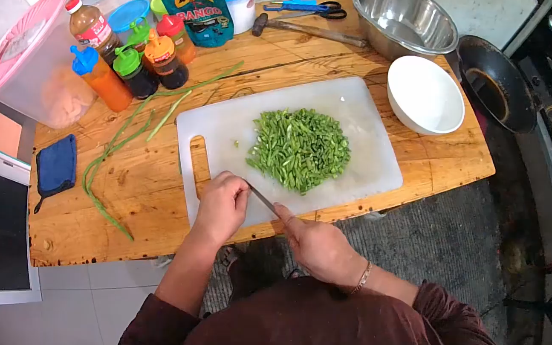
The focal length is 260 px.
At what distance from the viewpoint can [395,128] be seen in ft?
1.646

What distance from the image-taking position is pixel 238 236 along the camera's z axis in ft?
1.446

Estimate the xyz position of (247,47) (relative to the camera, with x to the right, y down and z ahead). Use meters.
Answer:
(-0.064, -0.290, 0.559)

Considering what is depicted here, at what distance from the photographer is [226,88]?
0.527m

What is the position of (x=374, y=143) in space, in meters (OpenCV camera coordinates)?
(0.187, -0.055, 0.471)

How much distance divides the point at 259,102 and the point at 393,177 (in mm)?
295

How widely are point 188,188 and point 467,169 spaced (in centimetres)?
58.8

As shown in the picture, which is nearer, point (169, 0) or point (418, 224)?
point (169, 0)

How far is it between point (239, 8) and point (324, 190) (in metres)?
0.427

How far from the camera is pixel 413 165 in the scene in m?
0.472

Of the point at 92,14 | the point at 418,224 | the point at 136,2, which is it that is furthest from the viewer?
the point at 418,224

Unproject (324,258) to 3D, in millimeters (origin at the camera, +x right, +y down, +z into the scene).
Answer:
(68, 119, 348)

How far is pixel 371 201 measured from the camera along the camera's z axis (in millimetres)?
453

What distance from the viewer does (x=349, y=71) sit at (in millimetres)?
542

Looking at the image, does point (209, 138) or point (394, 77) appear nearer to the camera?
point (394, 77)

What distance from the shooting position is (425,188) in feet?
1.516

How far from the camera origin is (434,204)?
1.246m

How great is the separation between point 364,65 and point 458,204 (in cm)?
117.7

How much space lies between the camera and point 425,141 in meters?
0.488

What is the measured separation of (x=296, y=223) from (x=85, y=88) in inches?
24.01

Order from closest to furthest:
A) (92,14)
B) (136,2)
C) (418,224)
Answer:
(92,14), (136,2), (418,224)

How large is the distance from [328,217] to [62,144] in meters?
0.625

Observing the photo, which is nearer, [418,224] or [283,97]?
[283,97]
